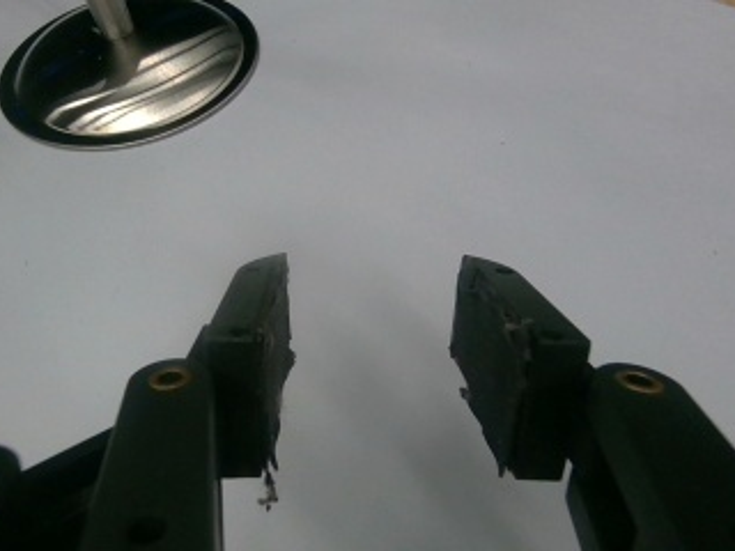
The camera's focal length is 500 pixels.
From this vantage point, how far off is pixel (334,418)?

17.0 cm.

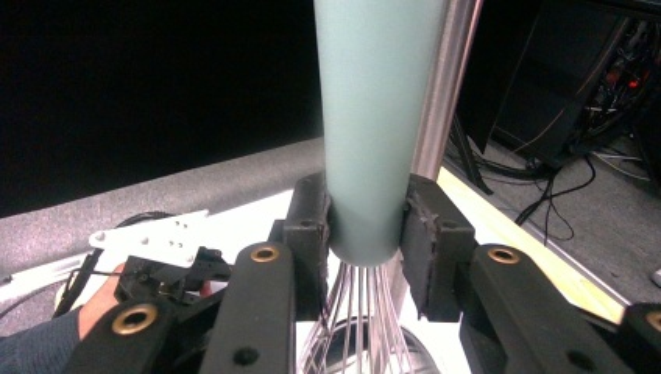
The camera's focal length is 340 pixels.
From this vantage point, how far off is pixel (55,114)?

99.4 cm.

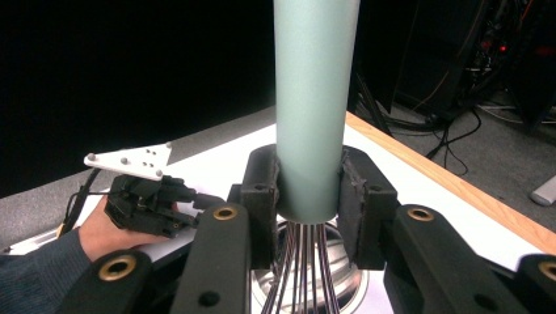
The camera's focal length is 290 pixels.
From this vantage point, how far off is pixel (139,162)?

30.4 cm.

